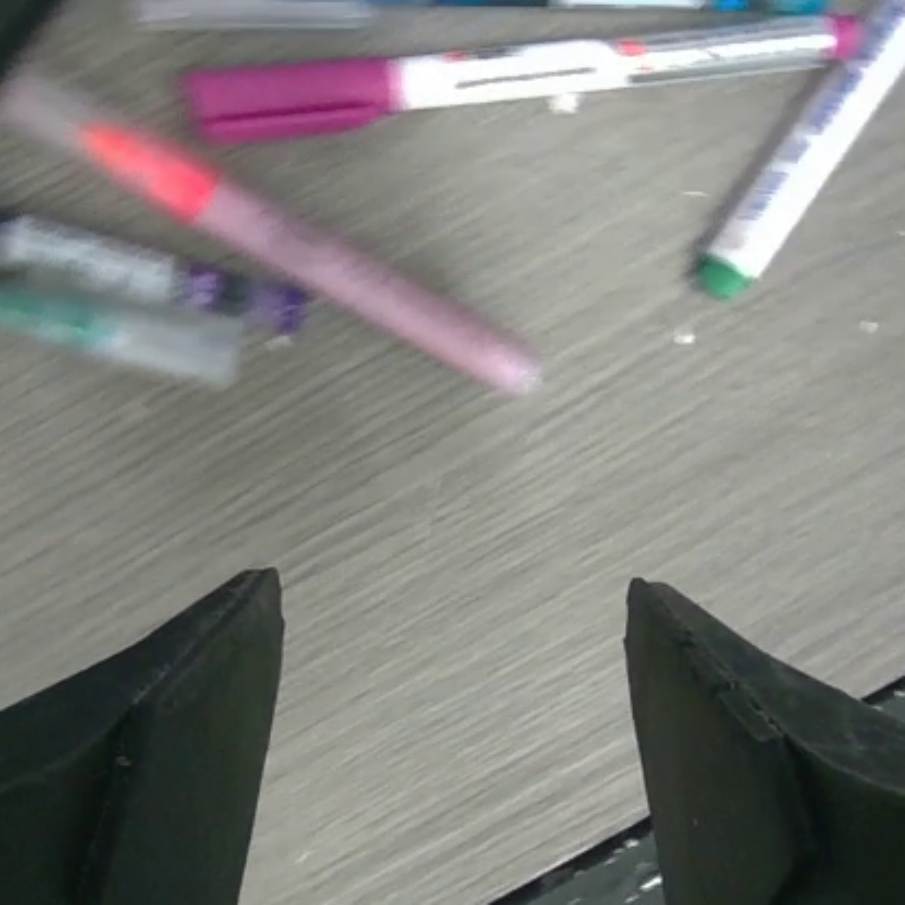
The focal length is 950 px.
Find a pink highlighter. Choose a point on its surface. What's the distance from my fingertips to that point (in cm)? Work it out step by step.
Where the fingertips would meet: at (450, 594), depth ~ 14.9 cm
Pink highlighter: at (264, 103), depth ~ 18.0 cm
Ahead = object depth - fingertip depth = 18.0 - 14.9 = 3.1 cm
Right of the fingertips ~ -3.6 cm
Down from the fingertips ~ -9.0 cm
Straight-line distance = sqrt(ahead**2 + right**2 + down**2) = sqrt(3.1**2 + (-3.6)**2 + (-9.0)**2) = 10.2 cm
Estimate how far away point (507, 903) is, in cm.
27.7
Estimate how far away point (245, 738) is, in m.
0.121
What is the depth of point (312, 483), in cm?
21.9
